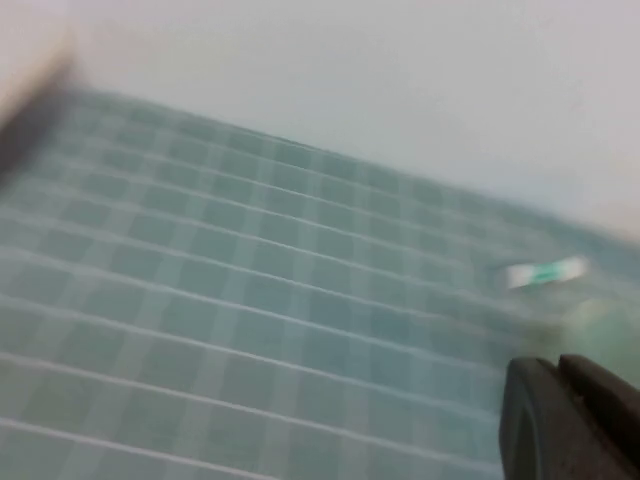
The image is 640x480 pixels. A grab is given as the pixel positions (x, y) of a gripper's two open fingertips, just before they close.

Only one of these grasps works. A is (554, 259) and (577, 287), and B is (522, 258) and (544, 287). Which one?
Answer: A

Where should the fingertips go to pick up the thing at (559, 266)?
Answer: [[552, 254], [576, 292]]

